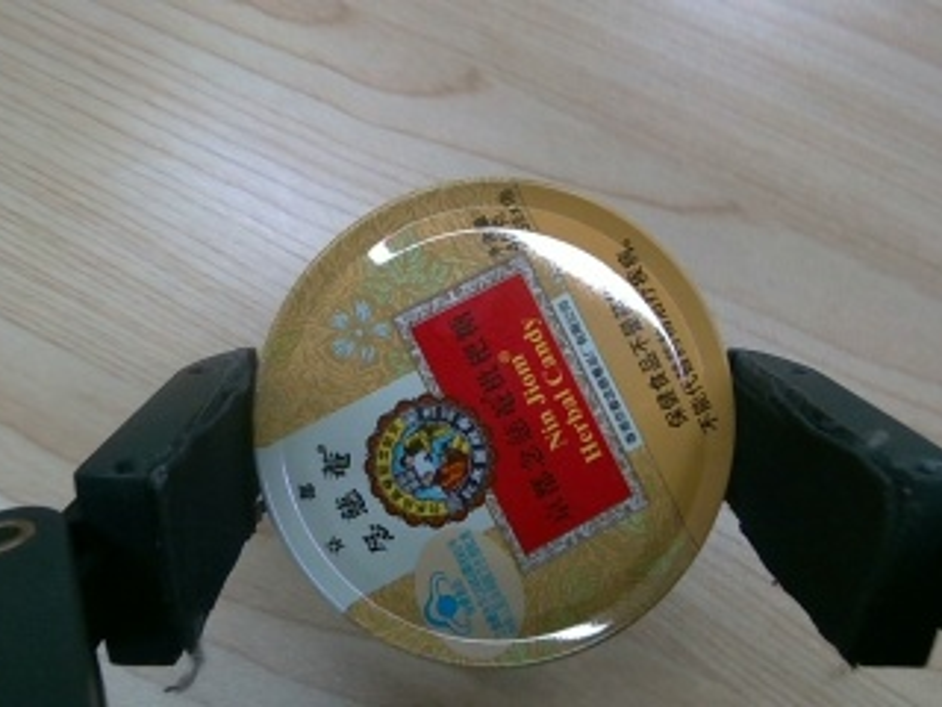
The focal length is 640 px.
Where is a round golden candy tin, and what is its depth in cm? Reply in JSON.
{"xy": [496, 390], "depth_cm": 8.4}
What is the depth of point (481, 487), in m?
0.084
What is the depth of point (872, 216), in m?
0.143
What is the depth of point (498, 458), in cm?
8.4
